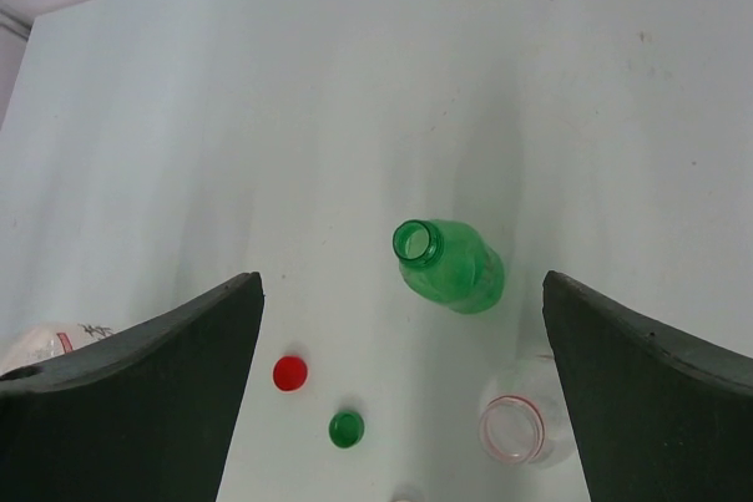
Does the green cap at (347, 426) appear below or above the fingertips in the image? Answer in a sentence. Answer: In the image, the green cap at (347, 426) is below the fingertips.
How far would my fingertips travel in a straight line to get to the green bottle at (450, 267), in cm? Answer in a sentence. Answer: The separation between the fingertips and the green bottle at (450, 267) measures 16.0 centimeters.
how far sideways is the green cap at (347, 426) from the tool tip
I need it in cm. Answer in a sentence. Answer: To be in line with the green cap at (347, 426), the fingertips should slide 5.0 centimeters to the left.
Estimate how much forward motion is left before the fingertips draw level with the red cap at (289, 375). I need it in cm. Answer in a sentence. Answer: The fingertips would draw level with the red cap at (289, 375) after a forward move of 10.0 centimeters.
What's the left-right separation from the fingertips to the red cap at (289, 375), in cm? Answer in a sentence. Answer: The lateral move that lines the hand up with the red cap at (289, 375) is 10.9 centimeters to the left.
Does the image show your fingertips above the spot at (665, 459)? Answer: Yes.
